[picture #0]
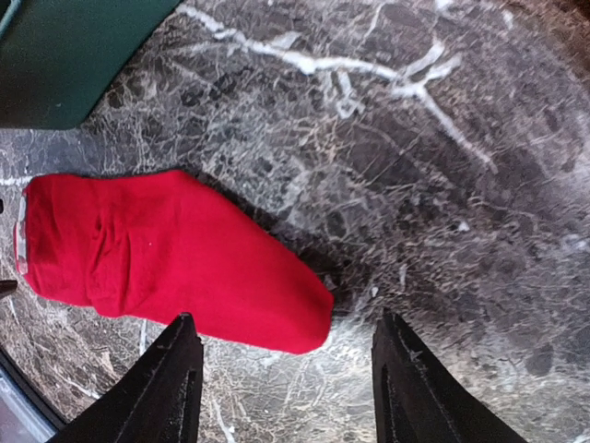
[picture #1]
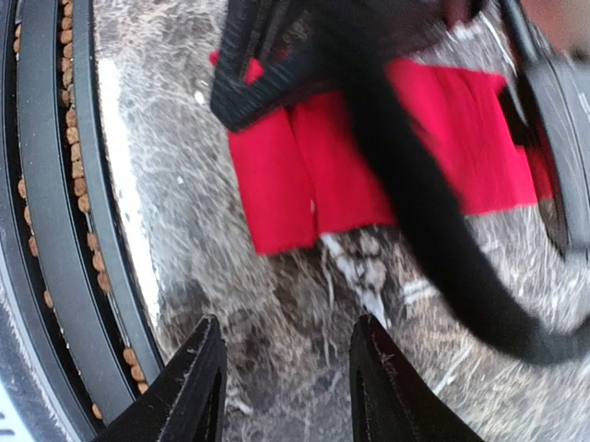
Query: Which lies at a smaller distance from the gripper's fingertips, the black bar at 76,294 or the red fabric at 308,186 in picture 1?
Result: The red fabric
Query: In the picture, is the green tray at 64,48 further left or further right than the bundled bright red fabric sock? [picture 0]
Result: Left
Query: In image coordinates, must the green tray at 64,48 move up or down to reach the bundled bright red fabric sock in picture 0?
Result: Down
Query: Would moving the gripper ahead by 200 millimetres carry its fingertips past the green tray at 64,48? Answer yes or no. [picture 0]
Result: Yes
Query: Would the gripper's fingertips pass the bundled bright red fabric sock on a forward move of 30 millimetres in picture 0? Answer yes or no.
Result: No
